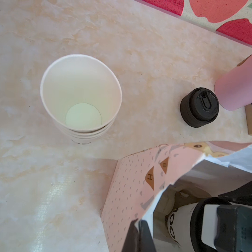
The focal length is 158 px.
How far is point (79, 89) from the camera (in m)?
0.239
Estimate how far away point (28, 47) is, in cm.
32.1
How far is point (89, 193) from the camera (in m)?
0.305
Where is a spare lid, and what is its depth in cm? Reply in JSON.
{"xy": [199, 107], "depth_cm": 37.6}
